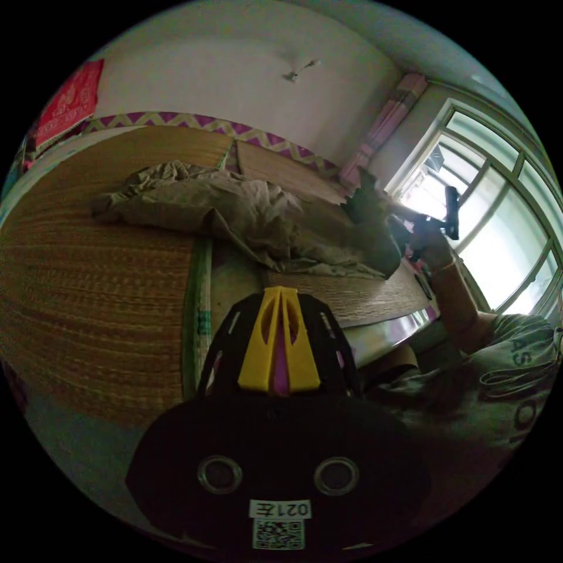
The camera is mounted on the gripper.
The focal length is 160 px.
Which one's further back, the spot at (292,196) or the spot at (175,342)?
spot at (292,196)

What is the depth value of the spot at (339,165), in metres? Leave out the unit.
1.845

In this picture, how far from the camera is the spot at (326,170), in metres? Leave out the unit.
1.896

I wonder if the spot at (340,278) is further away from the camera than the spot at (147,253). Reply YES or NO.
YES

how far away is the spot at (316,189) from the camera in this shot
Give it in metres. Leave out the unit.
0.955

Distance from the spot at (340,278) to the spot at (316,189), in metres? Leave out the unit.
0.804

